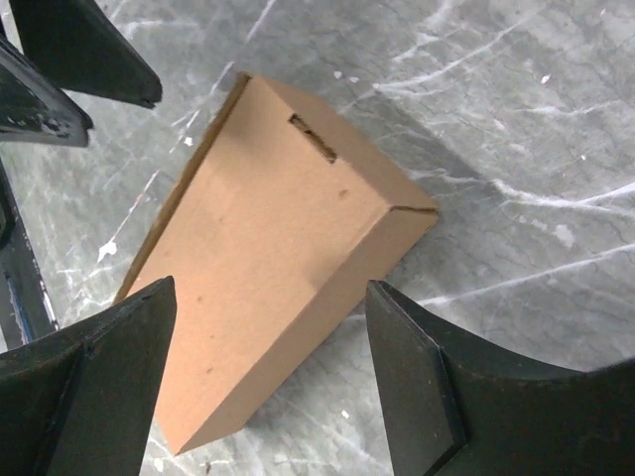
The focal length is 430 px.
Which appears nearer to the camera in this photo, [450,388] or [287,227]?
[450,388]

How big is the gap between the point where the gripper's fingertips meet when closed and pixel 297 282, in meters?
0.032

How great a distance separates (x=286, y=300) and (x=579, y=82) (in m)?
0.143

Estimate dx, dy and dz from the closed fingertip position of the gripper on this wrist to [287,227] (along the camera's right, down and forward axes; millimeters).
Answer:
(3, -22, 34)

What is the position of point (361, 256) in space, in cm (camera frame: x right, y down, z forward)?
(1.7, 0.7, 17.5)

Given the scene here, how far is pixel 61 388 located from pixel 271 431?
207 millimetres

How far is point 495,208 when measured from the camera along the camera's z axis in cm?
18.7

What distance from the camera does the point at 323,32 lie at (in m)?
0.232

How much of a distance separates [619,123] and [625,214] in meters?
0.033

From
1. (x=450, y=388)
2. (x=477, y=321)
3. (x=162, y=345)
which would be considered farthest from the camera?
(x=477, y=321)

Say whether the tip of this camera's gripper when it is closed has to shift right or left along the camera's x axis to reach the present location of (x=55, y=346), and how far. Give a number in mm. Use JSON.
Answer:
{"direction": "left", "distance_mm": 36}

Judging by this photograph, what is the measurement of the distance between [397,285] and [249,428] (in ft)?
0.453

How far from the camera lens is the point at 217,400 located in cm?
20.7

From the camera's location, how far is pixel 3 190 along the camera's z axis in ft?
1.551

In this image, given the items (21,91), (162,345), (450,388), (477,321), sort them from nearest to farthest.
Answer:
1. (450,388)
2. (162,345)
3. (21,91)
4. (477,321)

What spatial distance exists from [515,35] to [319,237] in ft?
0.380

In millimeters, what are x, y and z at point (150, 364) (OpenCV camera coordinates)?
(-47, 36, 118)

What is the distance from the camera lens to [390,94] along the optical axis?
0.212m

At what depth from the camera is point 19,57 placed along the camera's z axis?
0.146 metres

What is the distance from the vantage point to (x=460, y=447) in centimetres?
7.1

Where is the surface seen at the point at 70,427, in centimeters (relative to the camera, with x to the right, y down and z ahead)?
(-4.5, 3.4, 7.4)

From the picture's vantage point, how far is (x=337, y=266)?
0.169 meters

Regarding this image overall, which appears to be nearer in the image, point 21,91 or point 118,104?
point 21,91

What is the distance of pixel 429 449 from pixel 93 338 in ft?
0.237

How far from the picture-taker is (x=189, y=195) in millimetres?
217

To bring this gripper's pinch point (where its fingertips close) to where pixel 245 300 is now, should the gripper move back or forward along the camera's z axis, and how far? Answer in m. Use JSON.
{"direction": "forward", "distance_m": 0.048}
